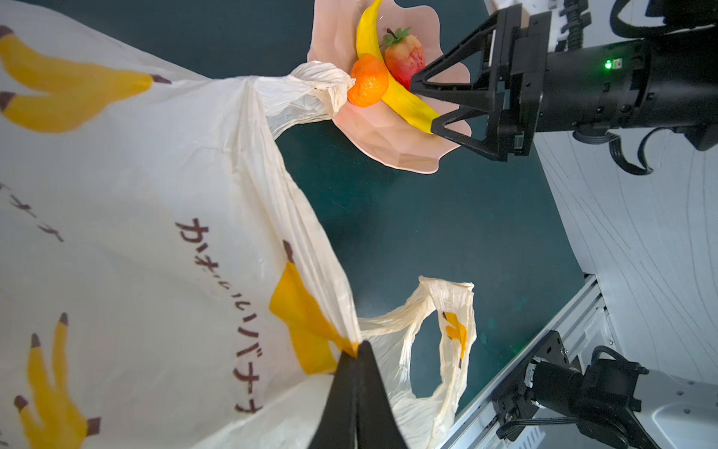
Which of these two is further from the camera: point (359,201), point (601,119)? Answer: point (359,201)
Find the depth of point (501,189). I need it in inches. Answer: approx. 18.6 in
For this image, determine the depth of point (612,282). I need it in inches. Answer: approx. 21.2 in
